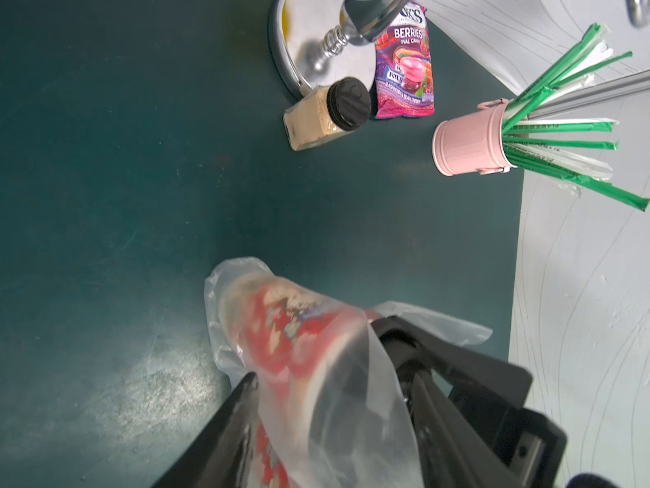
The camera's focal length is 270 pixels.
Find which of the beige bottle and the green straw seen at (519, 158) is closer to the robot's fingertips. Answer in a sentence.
Closest is the beige bottle.
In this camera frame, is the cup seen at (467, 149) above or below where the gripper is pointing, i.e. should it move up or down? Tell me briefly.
Direction: up.
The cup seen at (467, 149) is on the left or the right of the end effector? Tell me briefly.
Right, that's it.
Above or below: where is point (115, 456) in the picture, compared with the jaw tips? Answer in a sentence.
In the picture, point (115, 456) is below the jaw tips.
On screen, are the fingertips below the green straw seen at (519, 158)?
Yes.
